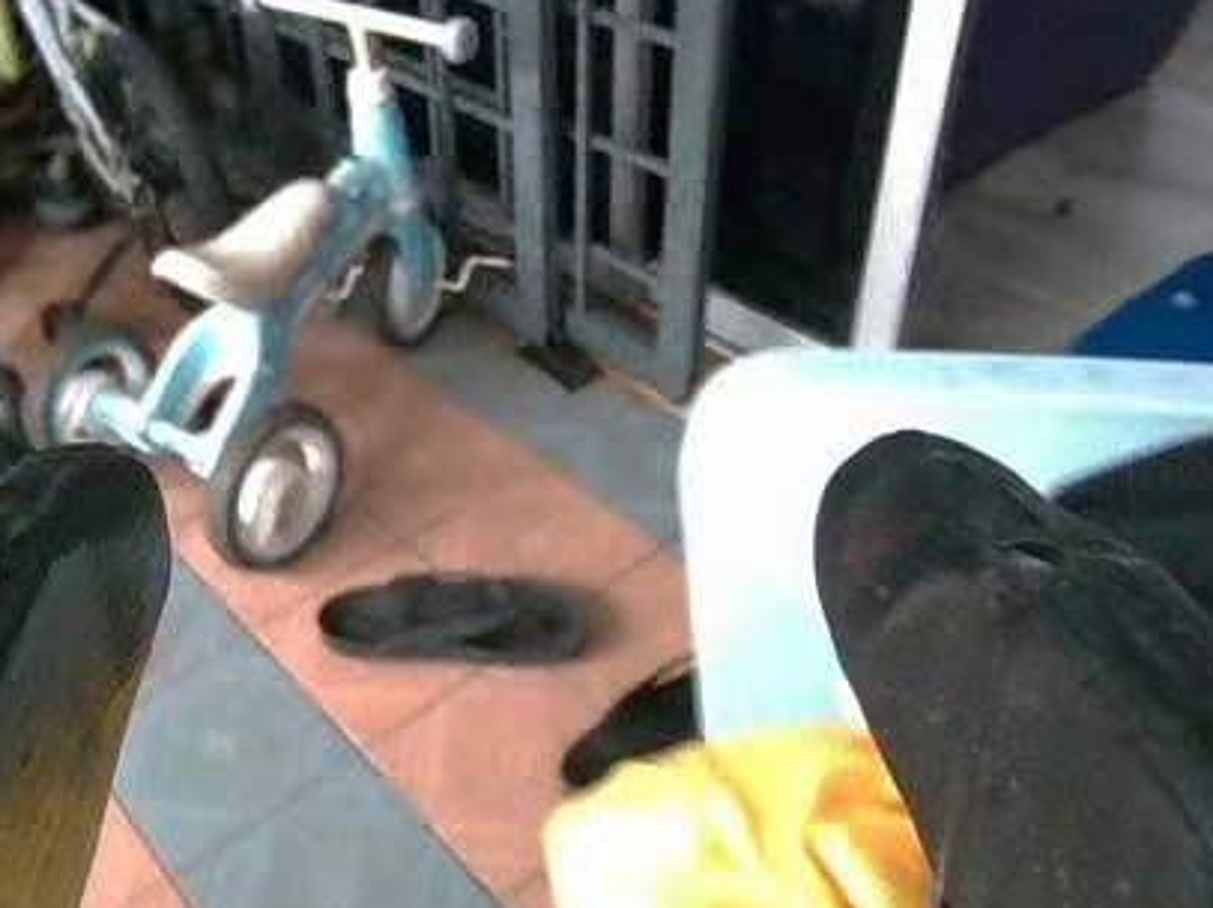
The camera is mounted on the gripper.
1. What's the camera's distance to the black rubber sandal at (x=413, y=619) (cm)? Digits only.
107.7
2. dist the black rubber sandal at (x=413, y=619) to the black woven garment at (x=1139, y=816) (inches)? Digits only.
40.3
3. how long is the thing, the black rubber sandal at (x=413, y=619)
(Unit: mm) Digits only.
238
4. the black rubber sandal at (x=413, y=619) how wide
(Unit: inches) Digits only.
2.9
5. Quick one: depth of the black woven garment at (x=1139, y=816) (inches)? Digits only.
2.5
